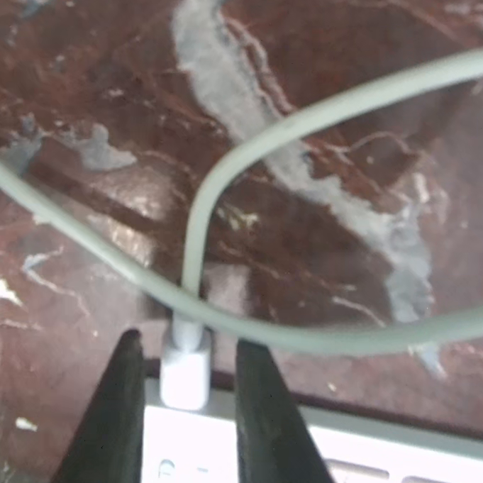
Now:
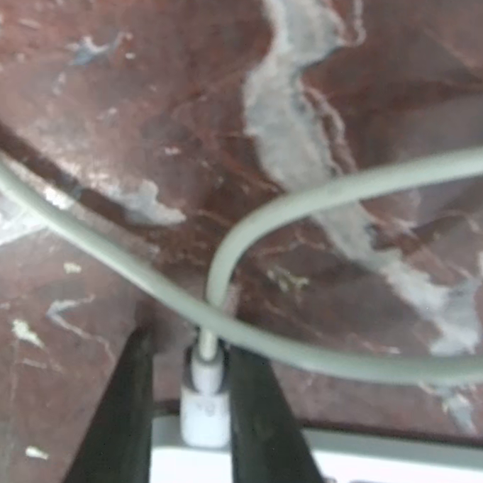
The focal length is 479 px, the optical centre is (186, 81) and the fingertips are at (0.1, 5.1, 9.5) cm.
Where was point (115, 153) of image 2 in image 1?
[67, 99]
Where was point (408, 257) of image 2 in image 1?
[347, 185]
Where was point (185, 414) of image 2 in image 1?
[164, 374]
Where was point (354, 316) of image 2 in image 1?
[306, 252]
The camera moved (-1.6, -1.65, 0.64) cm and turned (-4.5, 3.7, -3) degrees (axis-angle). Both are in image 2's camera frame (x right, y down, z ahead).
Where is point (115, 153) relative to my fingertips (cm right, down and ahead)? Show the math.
Same point in image 1: (67, 99)
Lens distortion: small
With the camera's turn undone = (67, 99) rotated by (4.5, -3.7, 3) degrees = (34, 54)
Shift in y = 54 - 153 = -99 px
Pixels from centre = 54 - 81 = -27 px
Depth = (focal length * move down - pixels from centre * move ahead) / shift = (479 * (-1.65) - (-27) * 0.64) / (-99) = (-790.35 - (-17.28)) / (-99) = -773.07 / (-99) = 7.8 cm
Right of the camera = (x - centre x) * depth / focal length = (115 - 186) * 7.8 / 479 = -1.2 cm
Down from the camera = (y - centre y) * depth / focal length = (153 - 81) * 7.8 / 479 = 1.2 cm
Offset = (right, down, depth) - fingertips = (-1.2, 1.2, 7.8) - (0.1, 5.1, 9.5) = (-1.3, -3.9, -1.7) cm
Would closing now pinch that exact spot? no
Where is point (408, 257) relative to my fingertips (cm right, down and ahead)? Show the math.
Same point in image 1: (347, 185)
Lens distortion: small
With the camera's turn undone = (347, 185) rotated by (4.5, -3.7, 3) degrees = (307, 152)
Shift in y = 152 - 257 = -105 px
Pixels from centre = 152 - 81 = 71 px
Depth = (focal length * move down - pixels from centre * move ahead) / shift = (479 * (-1.65) - 71 * 0.64) / (-105) = (-790.35 - 45.44) / (-105) = -835.79 / (-105) = 8.0 cm
Right of the camera ~ 3.7 cm
Down from the camera ~ 2.7 cm
Offset = (right, down, depth) - fingertips = (3.7, 2.7, 8.0) - (0.1, 5.1, 9.5) = (3.6, -2.4, -1.5) cm
Would closing now pinch that exact spot? no
